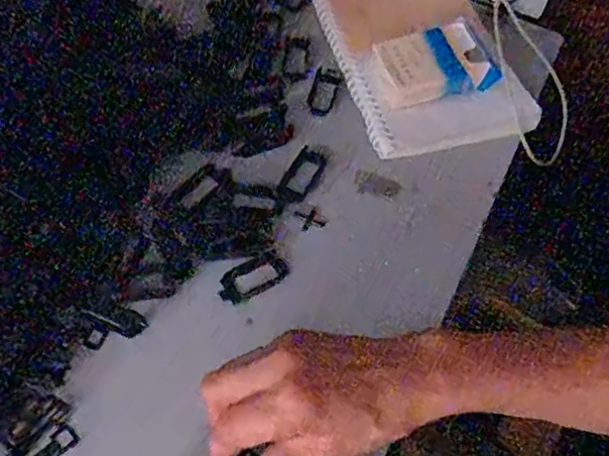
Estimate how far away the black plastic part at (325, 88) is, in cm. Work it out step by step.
Endpoints: (333, 69), (316, 116)
Actual size ≈ 4.3 cm
Size in pixels = √((333 - 316)² + (116 - 69)²) = 50 px
Focal length ≈ 570 px
Distance = focal length × actual size / size in pixels = 570 × 4.3 / 50 = 49.0 cm
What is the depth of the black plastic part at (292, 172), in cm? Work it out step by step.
Endpoints: (320, 152), (284, 201)
Actual size ≈ 4.8 cm
Size in pixels = √((320 - 284)² + (201 - 152)²) = 61 px
Distance = focal length × actual size / size in pixels = 570 × 4.8 / 61 = 44.9 cm
